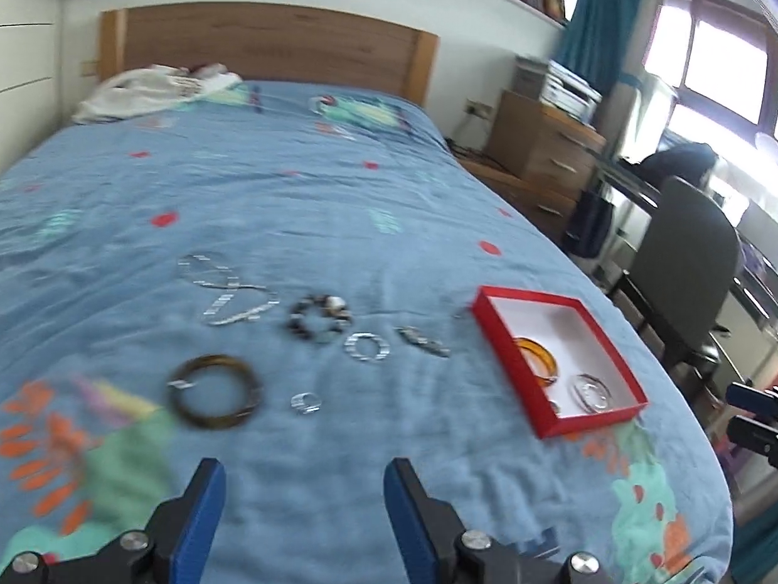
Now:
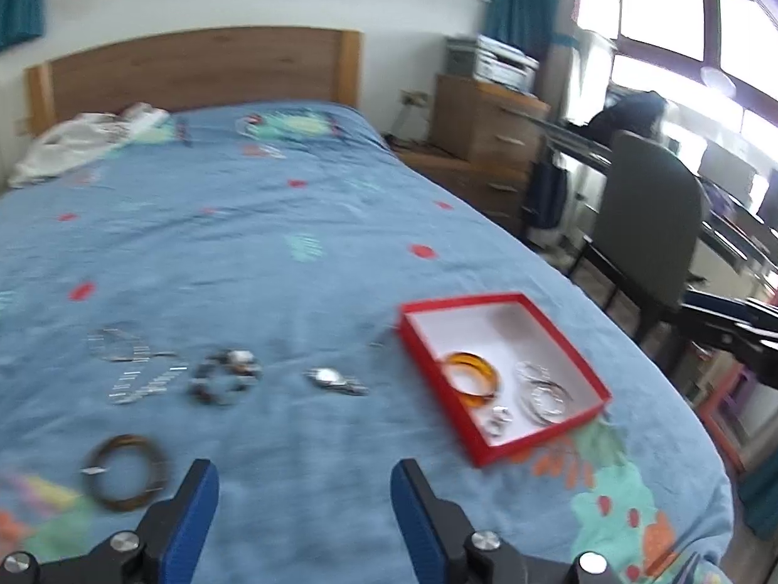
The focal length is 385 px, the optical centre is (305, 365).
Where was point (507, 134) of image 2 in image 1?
[563, 159]
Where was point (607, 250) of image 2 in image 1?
[642, 285]
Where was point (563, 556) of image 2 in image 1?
[606, 529]
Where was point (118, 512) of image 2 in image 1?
[205, 429]
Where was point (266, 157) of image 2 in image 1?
[339, 136]
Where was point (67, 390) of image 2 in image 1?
[151, 305]
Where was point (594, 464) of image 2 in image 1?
[629, 457]
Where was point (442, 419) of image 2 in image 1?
[512, 391]
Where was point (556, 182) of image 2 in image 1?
[601, 214]
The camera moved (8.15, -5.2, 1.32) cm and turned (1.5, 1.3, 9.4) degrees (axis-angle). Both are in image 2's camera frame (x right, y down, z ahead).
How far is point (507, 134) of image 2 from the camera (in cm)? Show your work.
Match in image 1: (563, 159)
Lens distortion: too large to triangulate
Depth ≈ 145.0 cm
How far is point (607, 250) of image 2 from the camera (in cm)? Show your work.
Match in image 1: (642, 285)
Lens distortion: too large to triangulate
Depth ≈ 93.5 cm
